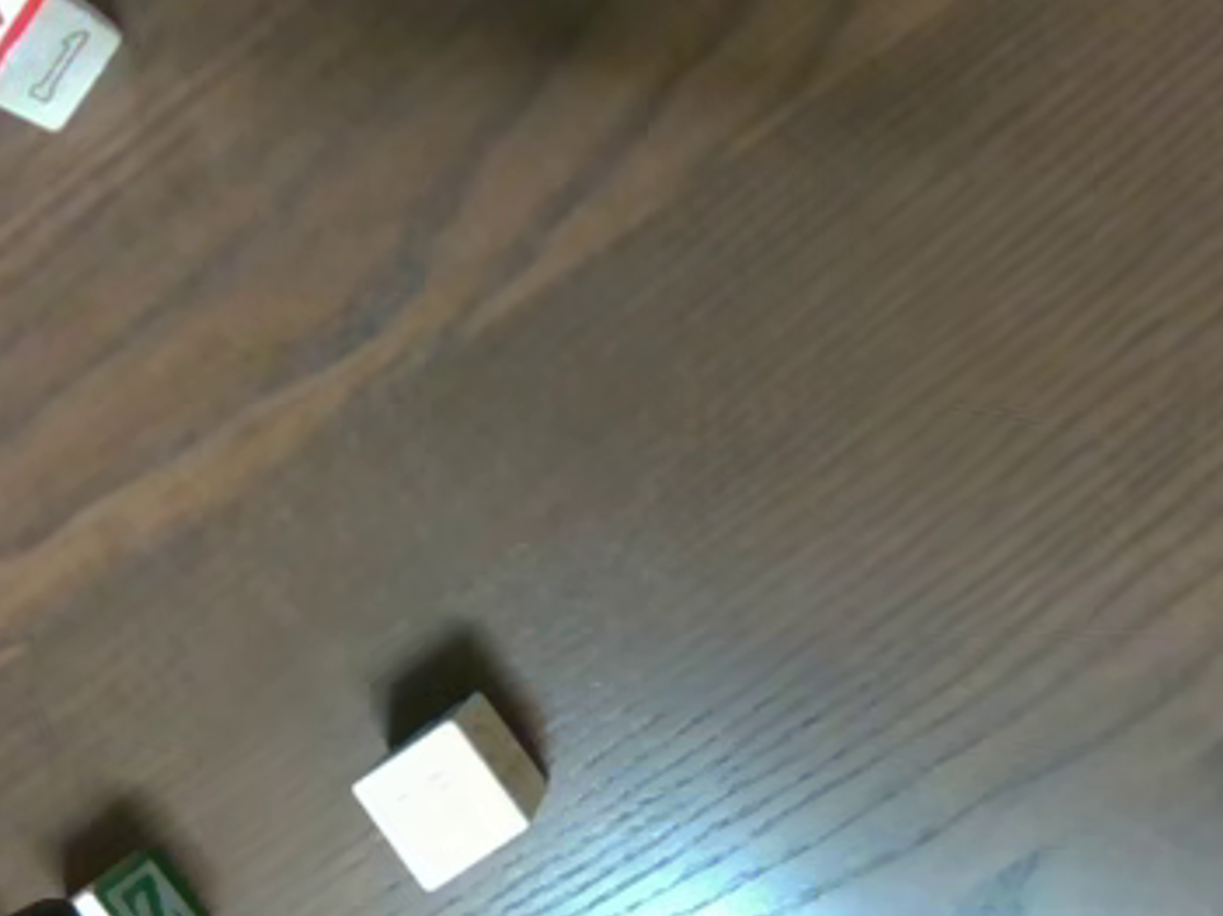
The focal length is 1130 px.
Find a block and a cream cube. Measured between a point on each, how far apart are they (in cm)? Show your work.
Block: pixel (458, 781), depth ≈ 25.4 cm
Cream cube: pixel (1, 26), depth ≈ 24.3 cm
Gap across the image ≈ 19.2 cm
Depth gap = 25.4 - 24.3 = 1.1 cm
Straight-line distance = √(gap across the image² + depth gap²) = √(19.2² + 1.1²) = 19.2 cm
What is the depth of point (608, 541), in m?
0.277
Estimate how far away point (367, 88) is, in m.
0.269
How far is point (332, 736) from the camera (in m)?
0.287
